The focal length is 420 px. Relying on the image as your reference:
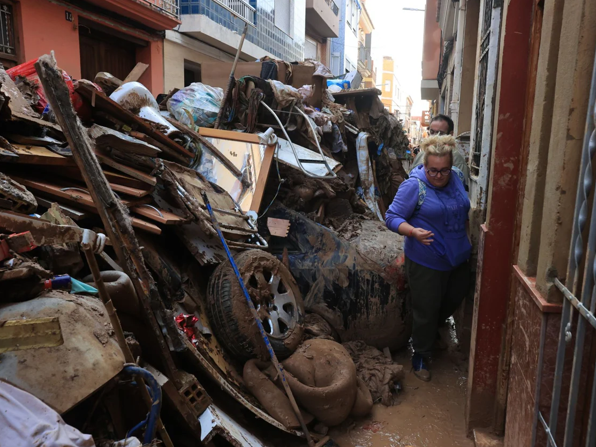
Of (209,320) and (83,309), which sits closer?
(83,309)

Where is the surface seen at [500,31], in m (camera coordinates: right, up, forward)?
(1.33, 1.26, 2.70)

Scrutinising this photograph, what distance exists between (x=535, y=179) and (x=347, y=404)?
74.3 inches

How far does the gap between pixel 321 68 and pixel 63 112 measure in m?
6.20

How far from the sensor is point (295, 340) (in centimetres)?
309

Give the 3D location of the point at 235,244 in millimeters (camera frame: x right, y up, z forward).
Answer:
(-519, -179, 3498)

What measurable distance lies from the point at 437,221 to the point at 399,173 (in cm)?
429

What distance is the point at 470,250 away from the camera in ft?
10.9

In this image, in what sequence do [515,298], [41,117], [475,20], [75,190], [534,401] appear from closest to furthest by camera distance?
[534,401], [515,298], [75,190], [41,117], [475,20]

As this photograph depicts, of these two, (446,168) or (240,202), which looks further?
(240,202)

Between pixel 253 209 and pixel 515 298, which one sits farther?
pixel 253 209

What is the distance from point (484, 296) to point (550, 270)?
1.17m

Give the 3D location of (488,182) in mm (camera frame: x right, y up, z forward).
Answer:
(1456, 312, 3160)

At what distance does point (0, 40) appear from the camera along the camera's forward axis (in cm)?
747

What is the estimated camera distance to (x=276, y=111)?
5623mm

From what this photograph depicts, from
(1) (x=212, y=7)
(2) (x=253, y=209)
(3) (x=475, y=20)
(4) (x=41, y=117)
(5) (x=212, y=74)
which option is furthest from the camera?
(1) (x=212, y=7)

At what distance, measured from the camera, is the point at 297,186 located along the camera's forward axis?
4.68 metres

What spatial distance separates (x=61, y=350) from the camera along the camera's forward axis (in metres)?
1.58

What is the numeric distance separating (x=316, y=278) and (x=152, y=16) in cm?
950

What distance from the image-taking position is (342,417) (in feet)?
9.14

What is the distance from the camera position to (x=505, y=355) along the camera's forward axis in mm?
2530

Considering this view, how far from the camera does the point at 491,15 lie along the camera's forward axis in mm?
3426

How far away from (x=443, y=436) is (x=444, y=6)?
34.8ft
